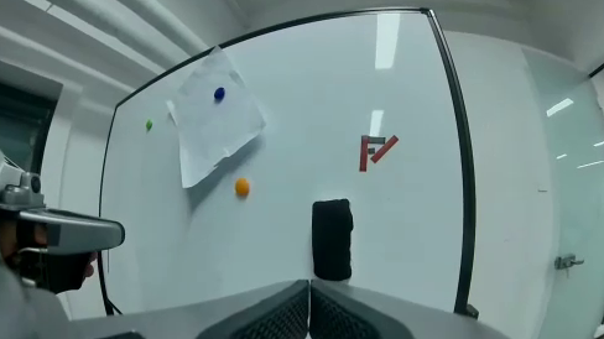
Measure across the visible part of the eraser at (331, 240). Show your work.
True size: about 5.4 cm
Edge pixels: (312, 240), (350, 240)
Size in the image = 350 - 312 = 38 px
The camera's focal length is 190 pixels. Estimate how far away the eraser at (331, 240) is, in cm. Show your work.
Depth = focal length * true size / size in the image = 190 * 5.4 / 38 = 27.0 cm
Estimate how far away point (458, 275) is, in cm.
21.9
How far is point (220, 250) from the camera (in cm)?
33.6
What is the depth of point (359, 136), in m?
0.28
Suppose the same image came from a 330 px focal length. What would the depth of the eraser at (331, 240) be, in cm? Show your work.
Depth = focal length * true size / size in the image = 330 * 5.4 / 38 = 46.9 cm
